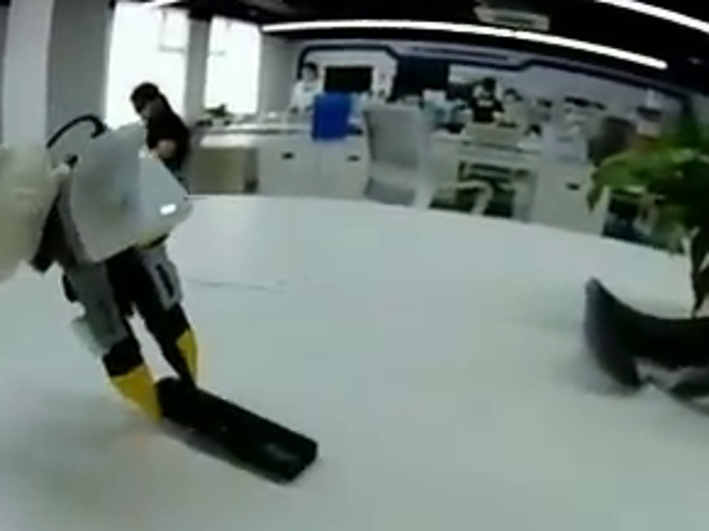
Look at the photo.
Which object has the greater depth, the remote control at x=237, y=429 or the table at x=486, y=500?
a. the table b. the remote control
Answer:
b.
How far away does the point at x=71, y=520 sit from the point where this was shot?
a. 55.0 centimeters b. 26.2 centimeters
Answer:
b.
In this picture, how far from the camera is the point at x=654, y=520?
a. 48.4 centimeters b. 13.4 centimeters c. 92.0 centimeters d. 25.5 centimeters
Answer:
d.
